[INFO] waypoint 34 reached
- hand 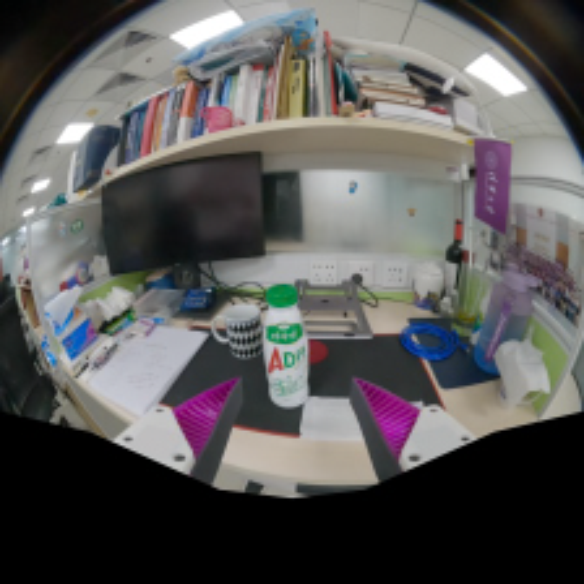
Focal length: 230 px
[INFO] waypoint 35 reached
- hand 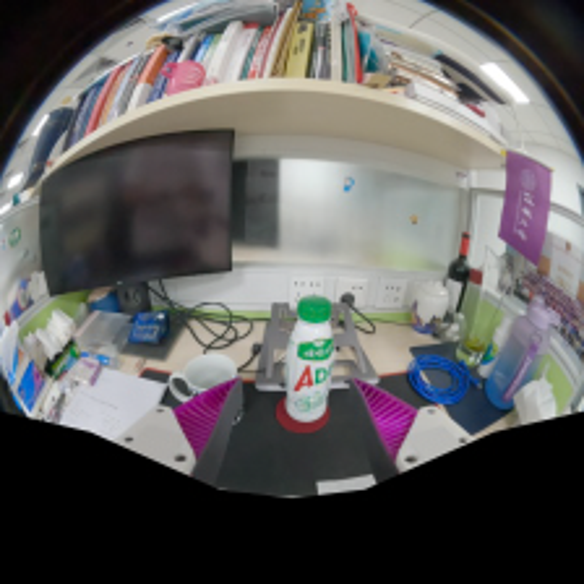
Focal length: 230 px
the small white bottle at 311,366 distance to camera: 10.4 inches.
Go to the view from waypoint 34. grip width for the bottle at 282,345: 2.2 inches.
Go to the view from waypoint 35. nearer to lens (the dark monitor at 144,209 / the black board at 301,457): The black board.
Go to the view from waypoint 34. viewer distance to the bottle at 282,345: 11.6 inches.
